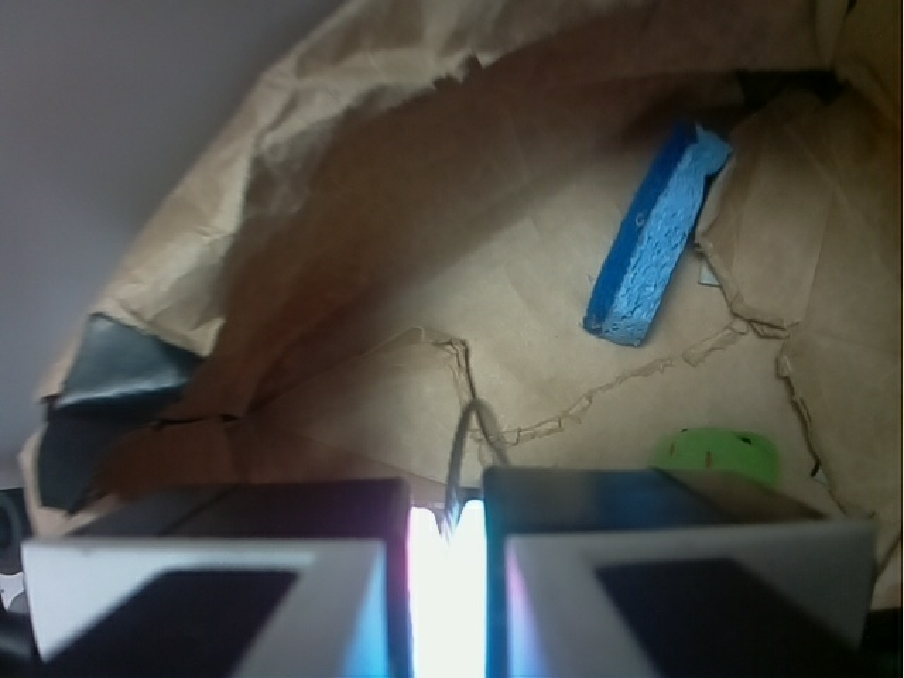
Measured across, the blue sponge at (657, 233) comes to 0.9 inches.
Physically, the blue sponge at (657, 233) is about 3.0 inches in length.
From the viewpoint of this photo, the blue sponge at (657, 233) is 5.8 inches away.
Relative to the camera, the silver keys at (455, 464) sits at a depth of 7.0 inches.
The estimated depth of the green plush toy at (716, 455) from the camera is 6.3 inches.
